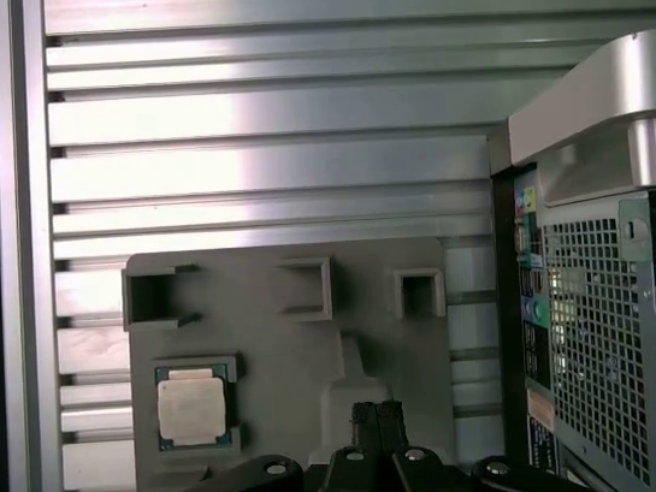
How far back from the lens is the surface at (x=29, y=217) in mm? 340 millimetres
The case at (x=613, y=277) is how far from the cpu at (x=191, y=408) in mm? 258 millimetres
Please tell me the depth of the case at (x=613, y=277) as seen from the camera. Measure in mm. 206 millimetres
